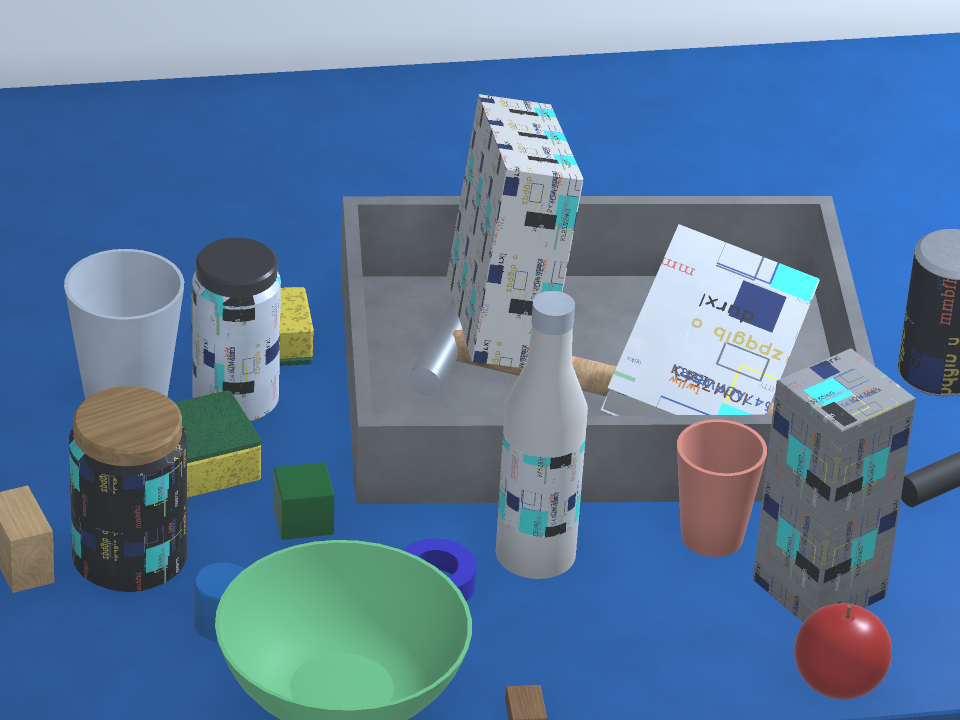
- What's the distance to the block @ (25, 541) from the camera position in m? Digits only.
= 2.62
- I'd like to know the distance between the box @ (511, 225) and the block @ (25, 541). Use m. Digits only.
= 0.43
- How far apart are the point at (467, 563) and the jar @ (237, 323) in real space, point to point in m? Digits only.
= 0.26
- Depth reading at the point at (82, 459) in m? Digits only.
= 2.59
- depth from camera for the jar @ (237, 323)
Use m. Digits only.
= 2.75
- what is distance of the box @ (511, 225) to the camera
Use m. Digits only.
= 2.71
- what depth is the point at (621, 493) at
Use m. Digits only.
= 2.75
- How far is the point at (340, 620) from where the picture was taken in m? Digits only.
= 2.61
